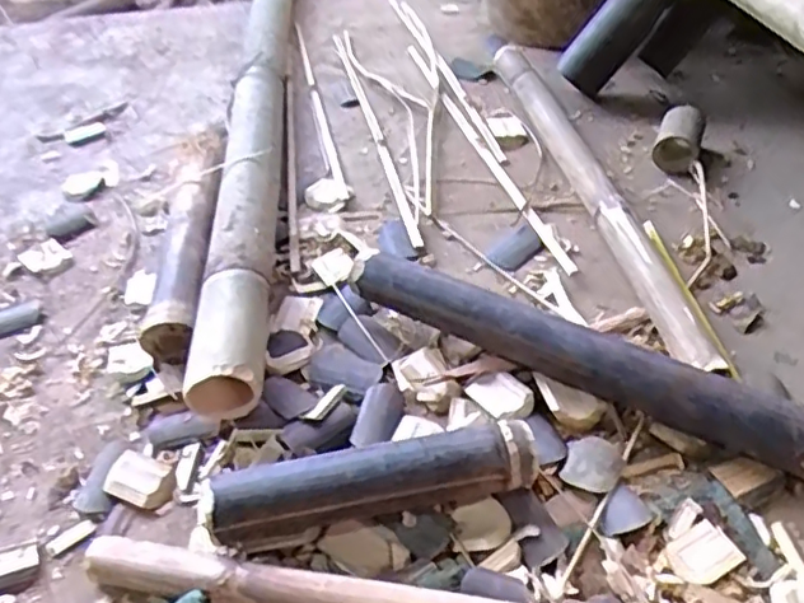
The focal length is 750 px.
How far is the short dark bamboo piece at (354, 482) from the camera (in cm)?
61.4
